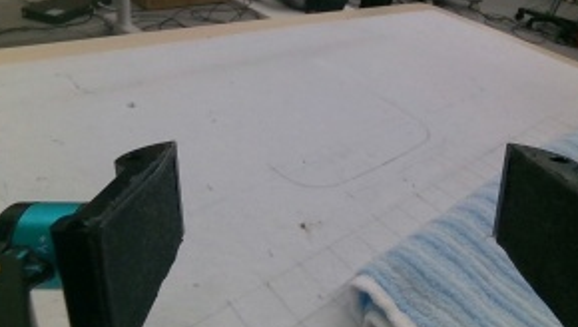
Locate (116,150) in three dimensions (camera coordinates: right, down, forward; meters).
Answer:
(-0.103, -0.008, 0.260)

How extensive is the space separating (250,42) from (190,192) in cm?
23.6

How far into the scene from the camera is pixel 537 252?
0.281 ft

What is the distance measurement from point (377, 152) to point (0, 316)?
26.6 cm

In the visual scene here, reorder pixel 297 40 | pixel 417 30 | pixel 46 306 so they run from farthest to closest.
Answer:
pixel 417 30 → pixel 297 40 → pixel 46 306

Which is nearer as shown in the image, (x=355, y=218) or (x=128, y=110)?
(x=355, y=218)

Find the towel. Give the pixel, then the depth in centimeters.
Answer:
(451,298), 20.1 centimeters

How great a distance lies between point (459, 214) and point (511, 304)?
5.9cm

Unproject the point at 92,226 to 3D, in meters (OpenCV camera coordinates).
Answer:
(-0.029, 0.009, 0.064)

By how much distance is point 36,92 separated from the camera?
298 millimetres

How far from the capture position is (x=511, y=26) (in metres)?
3.042

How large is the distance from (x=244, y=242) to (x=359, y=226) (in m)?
0.065

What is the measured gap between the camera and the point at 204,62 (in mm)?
375

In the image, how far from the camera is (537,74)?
48.8 cm

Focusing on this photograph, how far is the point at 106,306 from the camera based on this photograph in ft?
0.219

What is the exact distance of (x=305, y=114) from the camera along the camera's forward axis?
1.077ft

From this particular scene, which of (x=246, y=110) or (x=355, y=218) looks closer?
(x=355, y=218)

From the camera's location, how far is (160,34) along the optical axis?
414 millimetres
